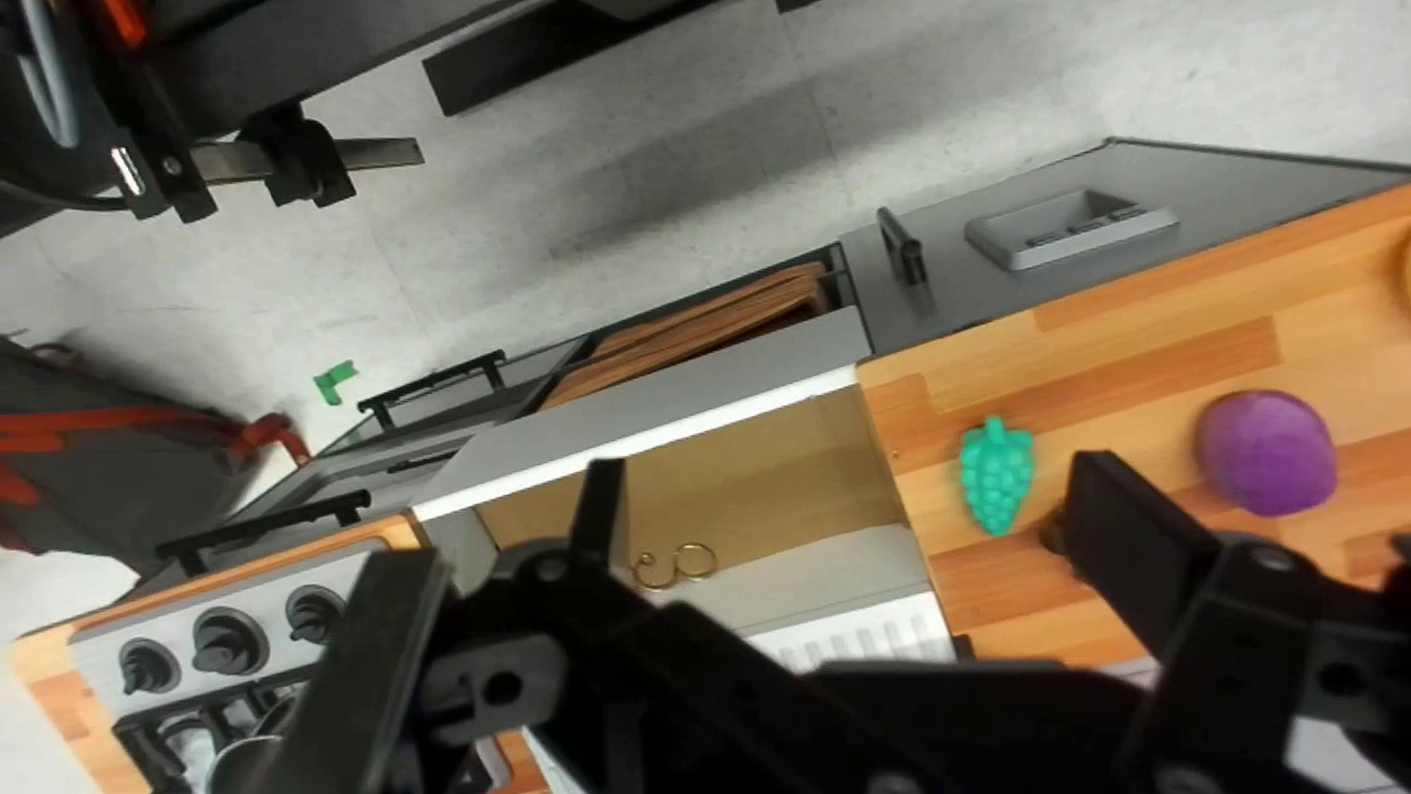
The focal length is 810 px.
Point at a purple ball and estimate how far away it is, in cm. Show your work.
Pixel: (1266, 450)
Opposite edges: (1267, 390), (1267, 516)
Size in pixels = 516 − 390 = 126 px
Physical size ≈ 7.0 cm
Depth = focal length × physical size / size in pixels = 810 × 7.0 / 126 = 45.0 cm
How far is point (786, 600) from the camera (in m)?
0.62
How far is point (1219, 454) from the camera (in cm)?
45.3
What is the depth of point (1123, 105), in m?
0.95
